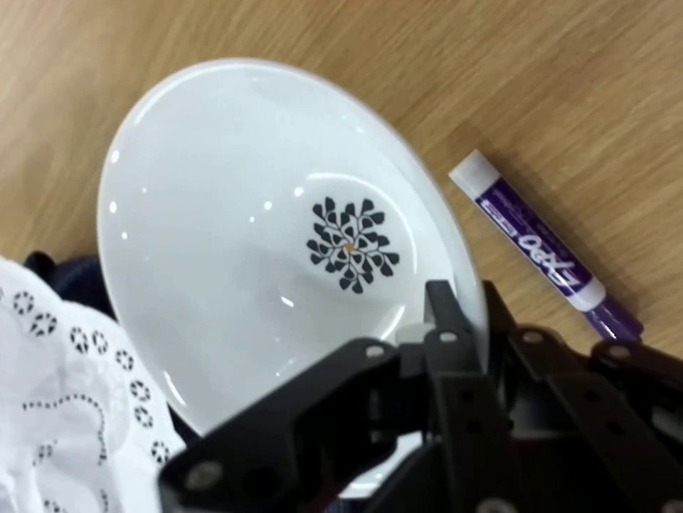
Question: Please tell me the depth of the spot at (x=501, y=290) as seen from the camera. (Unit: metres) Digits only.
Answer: 0.266

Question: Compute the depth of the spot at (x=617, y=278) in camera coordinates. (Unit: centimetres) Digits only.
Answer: 24.3

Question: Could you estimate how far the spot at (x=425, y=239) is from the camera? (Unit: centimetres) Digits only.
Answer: 19.2

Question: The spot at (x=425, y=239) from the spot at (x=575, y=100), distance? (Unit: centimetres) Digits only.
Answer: 10.2

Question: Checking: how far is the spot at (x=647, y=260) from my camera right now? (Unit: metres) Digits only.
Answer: 0.235

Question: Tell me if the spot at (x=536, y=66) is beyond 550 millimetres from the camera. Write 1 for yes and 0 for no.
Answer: 0

